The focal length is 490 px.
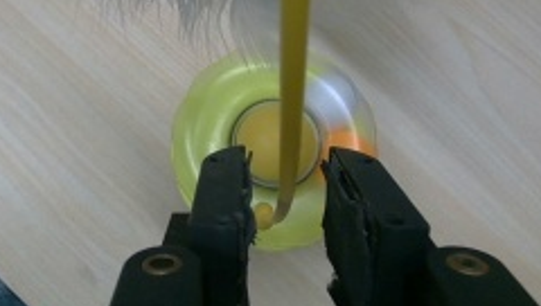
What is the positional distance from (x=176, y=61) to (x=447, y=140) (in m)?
0.146

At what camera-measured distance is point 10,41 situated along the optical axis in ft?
0.823

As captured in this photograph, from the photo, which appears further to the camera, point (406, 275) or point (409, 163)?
point (409, 163)

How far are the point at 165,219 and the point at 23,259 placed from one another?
0.076 m

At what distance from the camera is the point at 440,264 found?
0.237ft

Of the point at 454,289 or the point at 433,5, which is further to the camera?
the point at 433,5

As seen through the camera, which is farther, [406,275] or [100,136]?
[100,136]

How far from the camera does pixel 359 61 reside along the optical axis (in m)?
0.258

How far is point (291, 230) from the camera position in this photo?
206 millimetres

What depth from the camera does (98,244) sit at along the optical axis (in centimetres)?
24.5

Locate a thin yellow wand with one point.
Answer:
(291, 46)

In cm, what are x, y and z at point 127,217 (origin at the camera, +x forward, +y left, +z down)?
(24.6, 7.3, 3.3)

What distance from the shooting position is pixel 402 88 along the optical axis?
25.8cm

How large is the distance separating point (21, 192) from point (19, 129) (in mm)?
33

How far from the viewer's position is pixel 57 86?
250 millimetres

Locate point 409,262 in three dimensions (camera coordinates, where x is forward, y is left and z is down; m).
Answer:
(0.076, -0.021, 0.017)

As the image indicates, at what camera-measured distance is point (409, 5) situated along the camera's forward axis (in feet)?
0.858

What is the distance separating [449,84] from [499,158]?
0.150 feet
